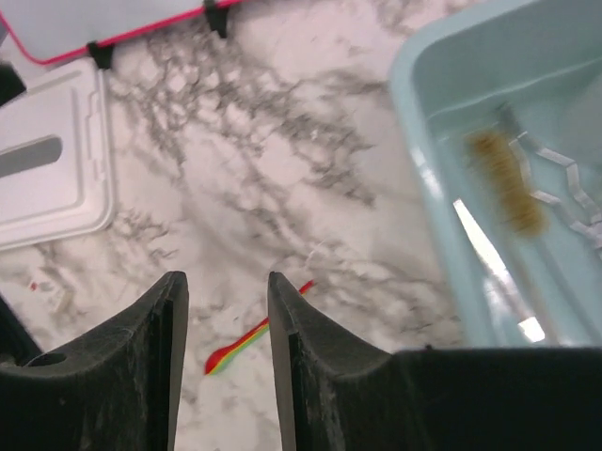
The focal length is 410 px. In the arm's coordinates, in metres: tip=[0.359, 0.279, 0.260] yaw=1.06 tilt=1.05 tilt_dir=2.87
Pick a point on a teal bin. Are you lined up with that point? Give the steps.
Teal bin: pixel (516, 54)
Spot straight below the gripper: (336, 280)
Error right in the image ≈ 0.132 m
Error up in the image ≈ 0.138 m
Image right, in the arm's axes = (cos(yaw), sin(yaw)) = (cos(1.06), sin(1.06)) = (0.489, 0.872)
Image up, in the arm's axes = (-sin(yaw), cos(yaw)) = (-0.872, 0.489)
Move = error right × image right + error up × image up = 0.132 × (0.489, 0.872) + 0.138 × (-0.872, 0.489) = (-0.056, 0.183) m
Target = tip + move = (0.359, 0.279) + (-0.056, 0.183) = (0.303, 0.462) m
Distance to move = √((-0.056)² + 0.183²) = 0.191 m
Lined up (within 0.02 m)? 0.191 ≥ 0.02, so no
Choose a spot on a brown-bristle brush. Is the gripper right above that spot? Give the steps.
Brown-bristle brush: pixel (489, 143)
Spot straight below the gripper: (336, 280)
Error right in the image ≈ 0.128 m
Error up in the image ≈ 0.109 m
Image right, in the arm's axes = (cos(yaw), sin(yaw)) = (cos(1.06), sin(1.06)) = (0.489, 0.872)
Image up, in the arm's axes = (-sin(yaw), cos(yaw)) = (-0.872, 0.489)
Move = error right × image right + error up × image up = 0.128 × (0.489, 0.872) + 0.109 × (-0.872, 0.489) = (-0.032, 0.165) m
Target = tip + move = (0.359, 0.279) + (-0.032, 0.165) = (0.327, 0.444) m
Distance to move = √((-0.032)² + 0.165²) = 0.168 m
Lined up (within 0.02 m)? 0.168 ≥ 0.02, so no
